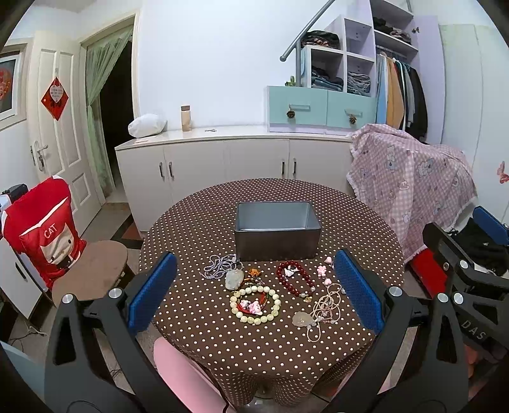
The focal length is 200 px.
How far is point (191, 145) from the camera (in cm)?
107.3
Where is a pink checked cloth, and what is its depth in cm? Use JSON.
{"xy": [414, 184], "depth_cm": 68.5}
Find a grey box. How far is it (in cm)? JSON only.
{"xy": [271, 231], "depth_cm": 30.0}
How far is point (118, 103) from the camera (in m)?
1.625
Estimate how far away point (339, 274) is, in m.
0.103
